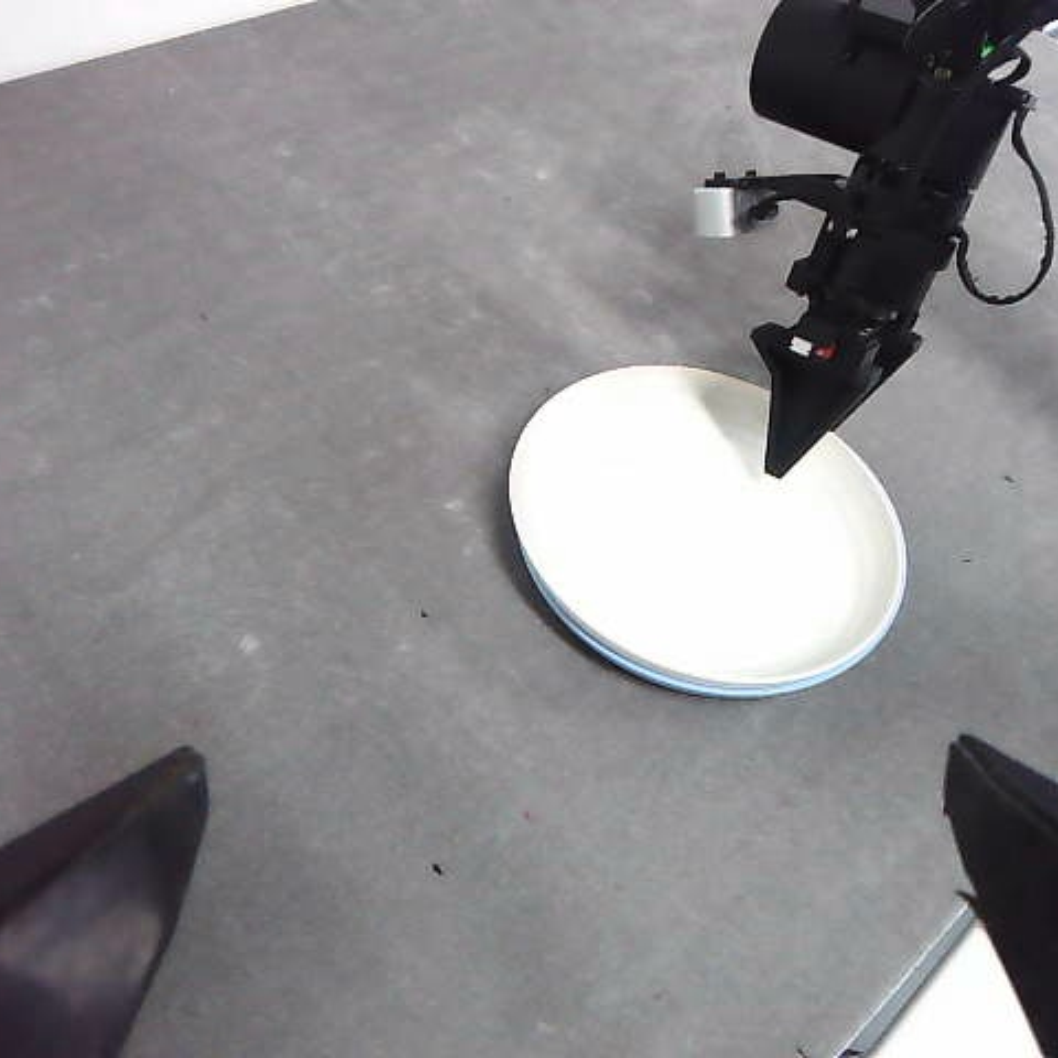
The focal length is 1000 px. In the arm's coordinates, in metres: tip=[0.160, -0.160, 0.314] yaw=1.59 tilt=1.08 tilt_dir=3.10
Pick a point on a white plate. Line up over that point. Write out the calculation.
White plate: at (719, 578)
Going straight down, the gripper lands: below the picture
Error right in the picture ≈ 0.097 m
Error up in the picture ≈ 0.255 m
Picture right, in the arm's axes = (cos(yaw), sin(yaw)) = (cos(1.59), sin(1.59)) = (-0.019, 1.000)
Picture up, in the arm's axes = (-sin(yaw), cos(yaw)) = (-1.000, -0.019)
Move = error right × picture right + error up × picture up = 0.097 × (-0.019, 1.000) + 0.255 × (-1.000, -0.019) = (-0.257, 0.092) m
Goal = tip + move = (0.160, -0.160) + (-0.257, 0.092) = (-0.097, -0.068) m
Distance to move = √((-0.257)² + 0.092²) = 0.273 m
Lined up already (within 0.02 m)? 0.273 ≥ 0.02, so no
